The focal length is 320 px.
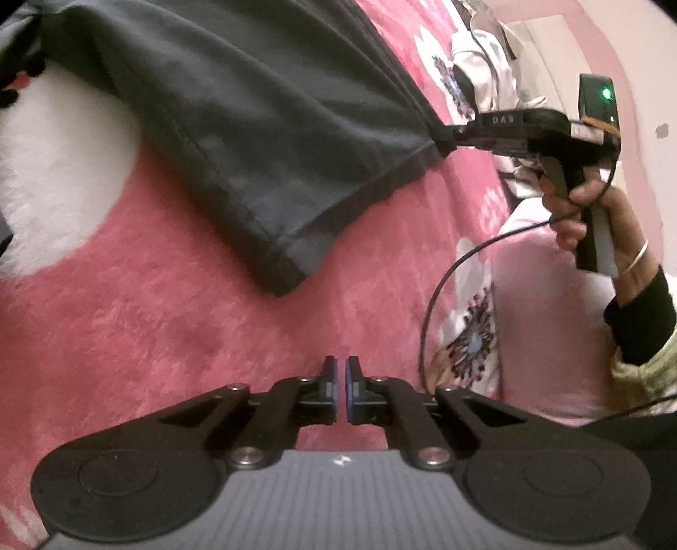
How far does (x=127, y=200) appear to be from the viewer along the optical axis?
103 mm

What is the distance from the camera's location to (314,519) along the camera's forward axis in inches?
1.73

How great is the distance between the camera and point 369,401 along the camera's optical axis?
95mm

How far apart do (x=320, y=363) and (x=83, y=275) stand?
13.1 cm

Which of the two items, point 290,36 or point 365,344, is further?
point 365,344

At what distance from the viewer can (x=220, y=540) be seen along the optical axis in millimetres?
37

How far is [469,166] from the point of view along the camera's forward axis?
401 mm

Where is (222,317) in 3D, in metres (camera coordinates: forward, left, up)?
(0.135, 0.054, -0.012)

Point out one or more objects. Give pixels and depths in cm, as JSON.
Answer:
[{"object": "pink blanket", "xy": [169, 321], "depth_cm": 11.6}, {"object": "dark garment", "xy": [237, 140], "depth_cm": 12.0}]

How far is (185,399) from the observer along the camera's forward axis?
118 millimetres

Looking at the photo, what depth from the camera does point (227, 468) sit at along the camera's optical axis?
5.7cm

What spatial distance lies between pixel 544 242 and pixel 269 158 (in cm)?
38.3

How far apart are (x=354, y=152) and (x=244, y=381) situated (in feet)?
0.458

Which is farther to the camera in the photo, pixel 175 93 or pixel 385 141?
pixel 385 141

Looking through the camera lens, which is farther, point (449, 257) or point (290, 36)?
point (449, 257)

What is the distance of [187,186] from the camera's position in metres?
0.121

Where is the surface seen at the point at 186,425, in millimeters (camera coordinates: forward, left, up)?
(75, 43, -38)

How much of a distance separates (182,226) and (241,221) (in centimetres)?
2.7
